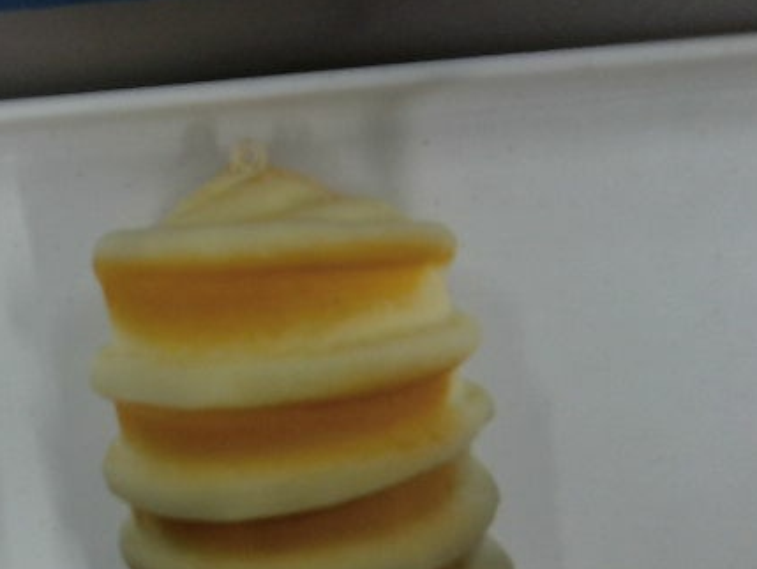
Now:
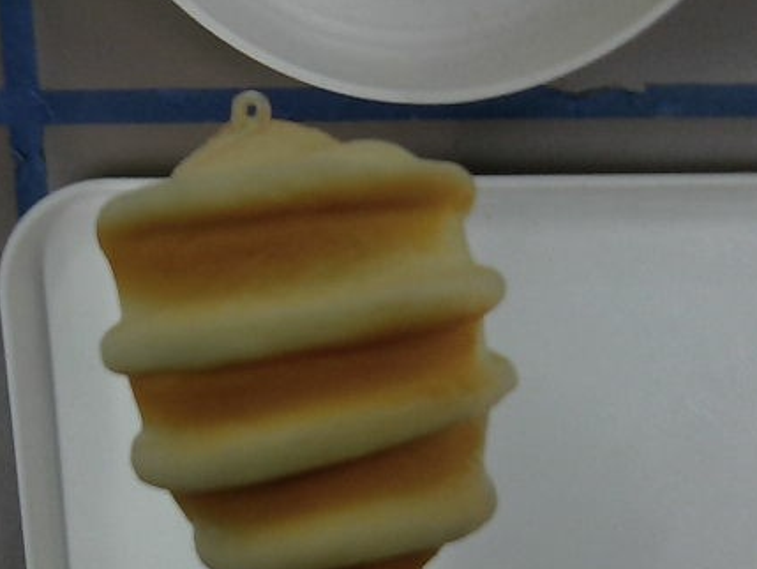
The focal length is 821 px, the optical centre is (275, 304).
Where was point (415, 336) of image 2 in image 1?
moved
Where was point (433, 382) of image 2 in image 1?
moved
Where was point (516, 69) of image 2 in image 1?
out of view
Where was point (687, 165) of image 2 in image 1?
out of view
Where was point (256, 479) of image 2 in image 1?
moved
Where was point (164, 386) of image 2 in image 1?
moved
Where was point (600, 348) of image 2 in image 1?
[640, 348]
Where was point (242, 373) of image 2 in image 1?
moved
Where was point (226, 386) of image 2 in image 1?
moved
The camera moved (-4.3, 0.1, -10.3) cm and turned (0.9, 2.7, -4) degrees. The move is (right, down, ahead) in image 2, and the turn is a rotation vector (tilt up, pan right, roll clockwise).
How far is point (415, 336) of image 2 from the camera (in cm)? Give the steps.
Same point in image 1: it moved, so can't triangulate
Estimated depth ≈ 11.6 cm
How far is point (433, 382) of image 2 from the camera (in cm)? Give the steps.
Same point in image 1: it moved, so can't triangulate
Estimated depth ≈ 11.6 cm
